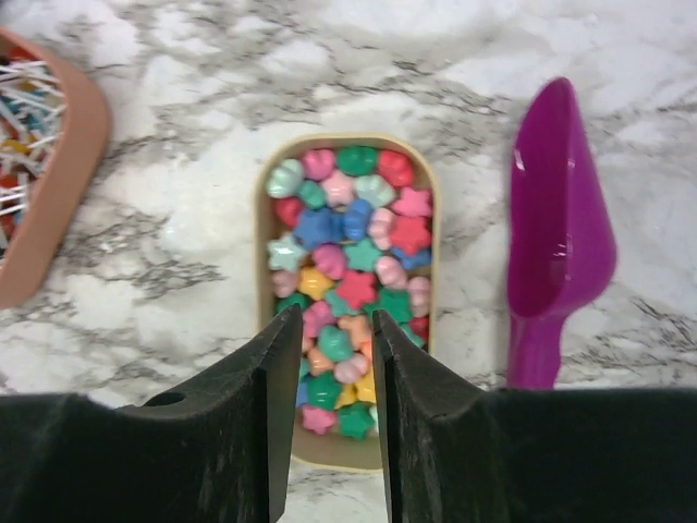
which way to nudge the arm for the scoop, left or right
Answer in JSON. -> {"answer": "right"}
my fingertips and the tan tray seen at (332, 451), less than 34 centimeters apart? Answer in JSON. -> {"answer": true}
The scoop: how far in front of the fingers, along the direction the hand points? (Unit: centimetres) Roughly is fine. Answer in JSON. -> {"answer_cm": 5}
